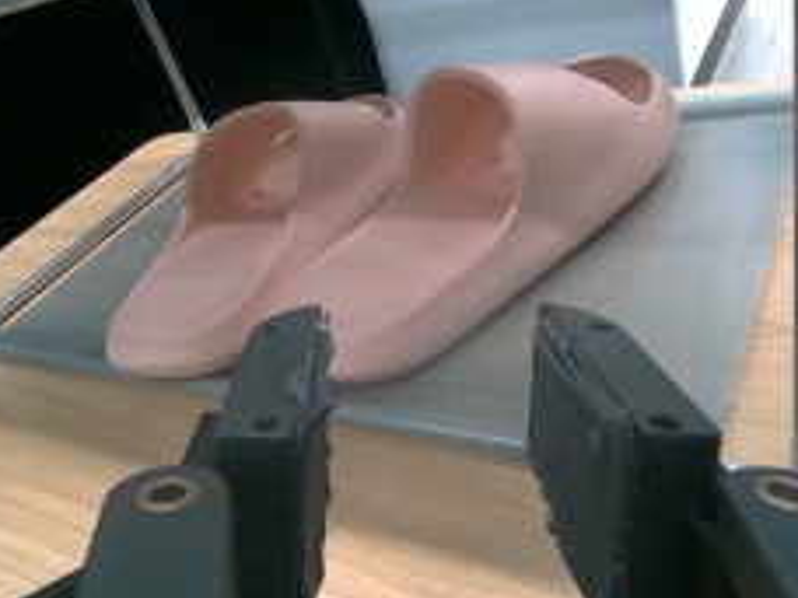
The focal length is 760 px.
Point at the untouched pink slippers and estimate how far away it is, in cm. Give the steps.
Position in the image: (397, 211)
Endpoints: (141, 278), (656, 177)
Size in the image = √((656 - 141)² + (278 - 177)²) = 525 px
True size ≈ 26.4 cm
Distance from the camera = focal length · true size / size in the image = 760 · 26.4 / 525 = 38.2 cm
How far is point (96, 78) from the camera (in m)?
1.391
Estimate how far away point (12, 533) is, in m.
0.328
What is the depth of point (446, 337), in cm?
31.5
